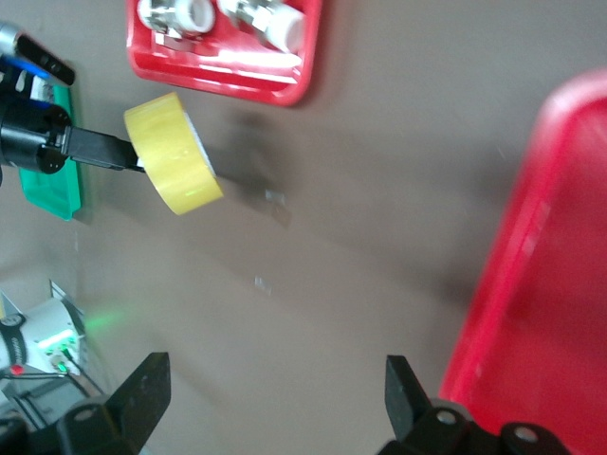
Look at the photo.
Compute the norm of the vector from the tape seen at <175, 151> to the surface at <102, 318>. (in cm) About 70.8 cm.
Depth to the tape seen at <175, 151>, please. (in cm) About 33.1 cm.
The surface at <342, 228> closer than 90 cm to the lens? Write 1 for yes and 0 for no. 1
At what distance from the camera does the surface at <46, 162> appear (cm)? About 35.7 cm.
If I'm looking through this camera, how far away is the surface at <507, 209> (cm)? About 31.6 cm.
